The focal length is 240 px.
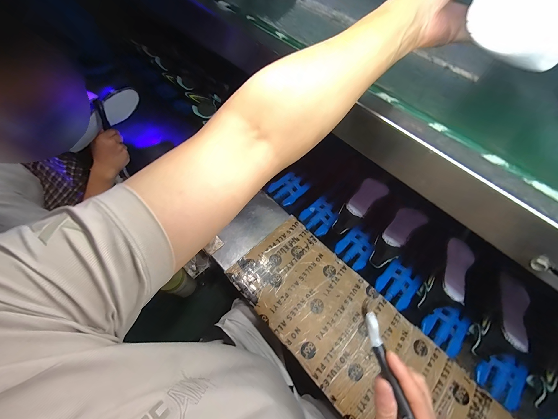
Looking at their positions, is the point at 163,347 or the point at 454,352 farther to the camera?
the point at 454,352

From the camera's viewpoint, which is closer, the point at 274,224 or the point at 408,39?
the point at 408,39

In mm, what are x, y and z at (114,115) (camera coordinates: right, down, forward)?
(-436, -248, 627)

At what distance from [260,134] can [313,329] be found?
47.5cm

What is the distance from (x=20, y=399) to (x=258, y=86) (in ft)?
0.877

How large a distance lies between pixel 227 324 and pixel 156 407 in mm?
436

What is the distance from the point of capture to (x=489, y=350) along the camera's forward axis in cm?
52.5

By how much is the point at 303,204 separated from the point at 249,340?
0.407 meters

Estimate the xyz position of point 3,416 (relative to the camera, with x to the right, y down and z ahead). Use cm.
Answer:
(-13.9, 10.5, 11.9)

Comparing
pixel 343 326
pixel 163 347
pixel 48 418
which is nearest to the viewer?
pixel 48 418

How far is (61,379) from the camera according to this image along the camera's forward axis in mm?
138

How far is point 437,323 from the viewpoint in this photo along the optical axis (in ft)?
1.940

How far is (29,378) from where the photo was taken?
0.412ft

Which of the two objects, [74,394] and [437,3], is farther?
[437,3]

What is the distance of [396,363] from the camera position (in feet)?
0.849

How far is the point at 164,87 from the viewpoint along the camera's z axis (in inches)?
40.35

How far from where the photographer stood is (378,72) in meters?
0.274

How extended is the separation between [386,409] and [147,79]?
1.232 metres

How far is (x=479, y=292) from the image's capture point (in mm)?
619

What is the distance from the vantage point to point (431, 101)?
363 millimetres

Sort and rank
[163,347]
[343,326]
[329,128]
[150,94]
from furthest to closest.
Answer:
[150,94], [343,326], [329,128], [163,347]

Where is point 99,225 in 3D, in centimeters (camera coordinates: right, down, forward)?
(-12.8, 1.2, 16.9)

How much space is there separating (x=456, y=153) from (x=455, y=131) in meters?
0.047
